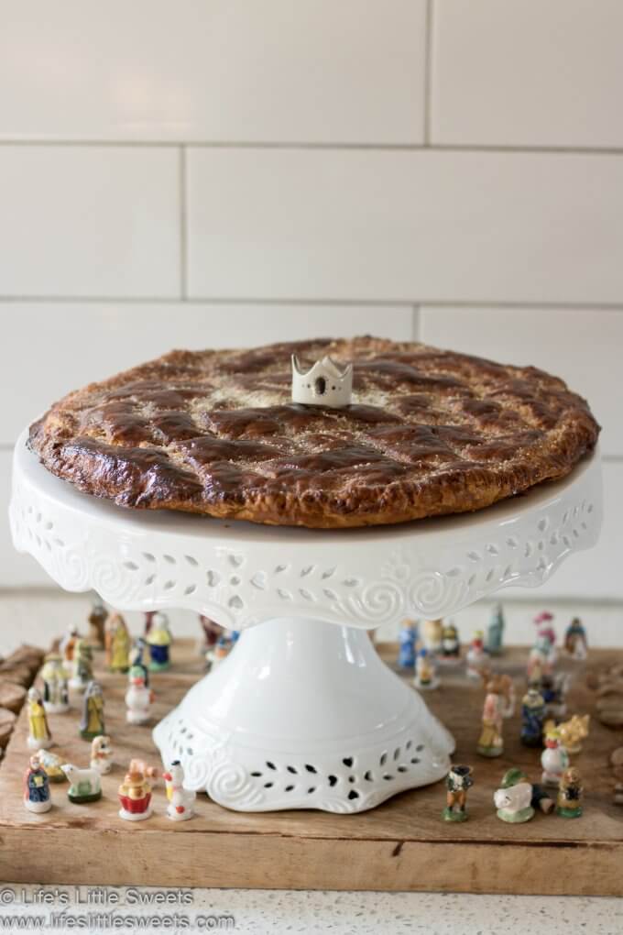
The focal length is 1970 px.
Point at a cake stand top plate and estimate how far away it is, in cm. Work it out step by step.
Location: (294, 554)
Edge pixels: (18, 549), (593, 544)
Apparent size = √((593 − 18)² + (549 − 544)²) = 575 px
Physical size ≈ 27.2 cm
Distance from the camera = focal length × physical size / apparent size = 1970 × 27.2 / 575 = 93.2 cm
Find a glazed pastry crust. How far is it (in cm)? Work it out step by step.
Location: (315, 449)
Edge pixels: (30, 439), (595, 430)
Apparent size = √((595 − 30)² + (439 − 430)²) = 565 px
Physical size ≈ 28.6 cm
Distance from the camera = focal length × physical size / apparent size = 1970 × 28.6 / 565 = 99.7 cm
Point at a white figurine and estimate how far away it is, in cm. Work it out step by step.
Location: (179, 794)
Edge pixels: (173, 761), (182, 820)
Apparent size = √((182 − 173)² + (820 − 761)²) = 60 px
Physical size ≈ 3.1 cm
Distance from the camera = focal length × physical size / apparent size = 1970 × 3.1 / 60 = 101.8 cm
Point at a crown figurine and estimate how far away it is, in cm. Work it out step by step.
Location: (322, 383)
Edge pixels: (292, 380), (351, 387)
Apparent size = √((351 − 292)² + (387 − 380)²) = 59 px
Physical size ≈ 3.1 cm
Distance from the camera = focal length × physical size / apparent size = 1970 × 3.1 / 59 = 103.5 cm
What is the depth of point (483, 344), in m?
1.46
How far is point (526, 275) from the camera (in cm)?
144.4
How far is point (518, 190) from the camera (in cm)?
142.6
